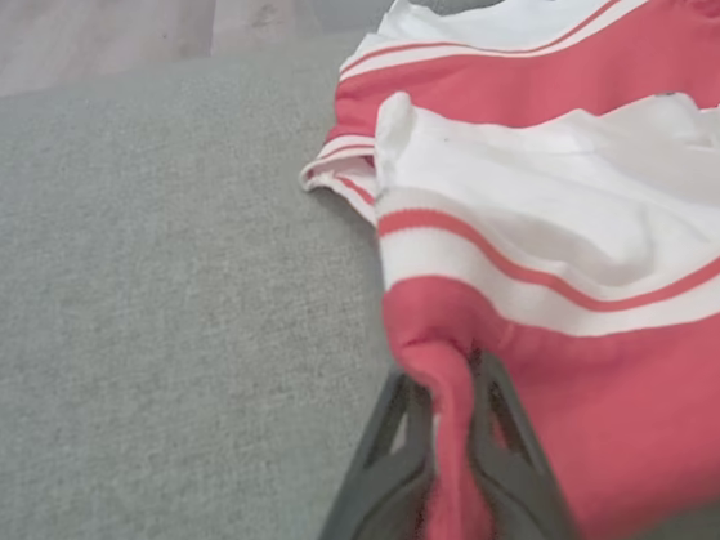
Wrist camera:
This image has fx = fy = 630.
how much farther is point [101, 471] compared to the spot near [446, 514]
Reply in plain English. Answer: I'd say 0.077m.
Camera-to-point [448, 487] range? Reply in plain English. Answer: I'd say 0.077m.
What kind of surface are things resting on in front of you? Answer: They are resting on a flat grey surface that looks covered in woven fabric.
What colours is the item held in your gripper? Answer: It is red and white, with a red stripe across the white part.
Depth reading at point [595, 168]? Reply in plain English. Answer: I'd say 0.186m.
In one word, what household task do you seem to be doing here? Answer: Folding
